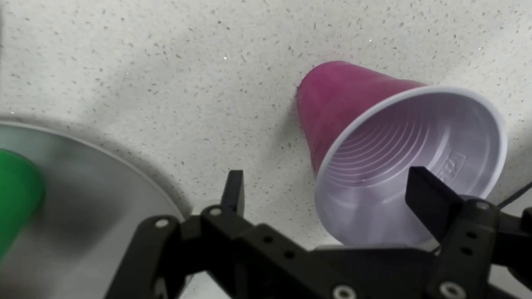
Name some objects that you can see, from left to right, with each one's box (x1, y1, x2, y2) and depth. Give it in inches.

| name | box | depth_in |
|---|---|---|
| gray round plate | [0, 122, 183, 299] | 10.8 |
| green cup | [0, 150, 45, 262] | 8.5 |
| pink plastic cup | [296, 61, 507, 246] | 6.5 |

